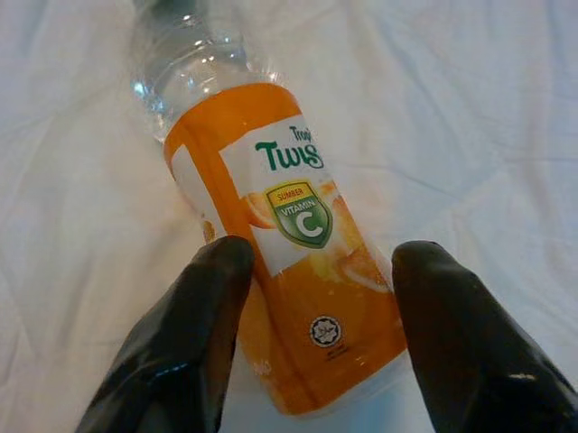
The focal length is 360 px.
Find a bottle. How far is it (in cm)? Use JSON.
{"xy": [320, 329], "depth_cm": 10.5}
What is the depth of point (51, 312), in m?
0.155
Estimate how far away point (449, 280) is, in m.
0.075
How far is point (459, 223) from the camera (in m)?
0.176
